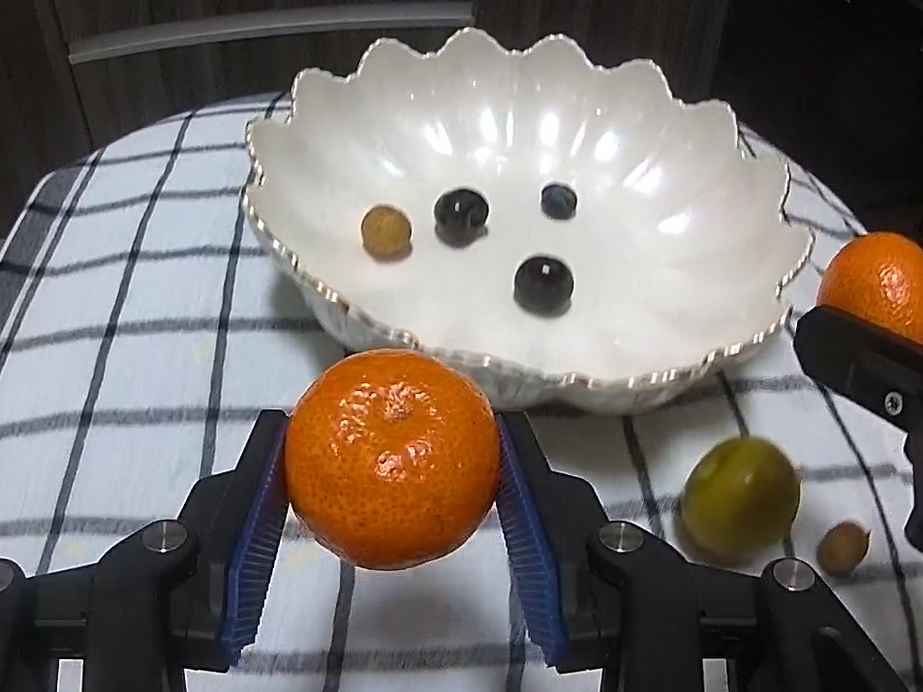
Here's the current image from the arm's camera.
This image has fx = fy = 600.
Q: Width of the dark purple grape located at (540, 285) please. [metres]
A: About 0.028 metres.
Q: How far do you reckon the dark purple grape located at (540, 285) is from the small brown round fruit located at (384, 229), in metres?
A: They're about 0.081 metres apart.
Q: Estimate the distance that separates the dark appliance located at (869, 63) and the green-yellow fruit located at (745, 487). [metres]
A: Close to 0.610 metres.
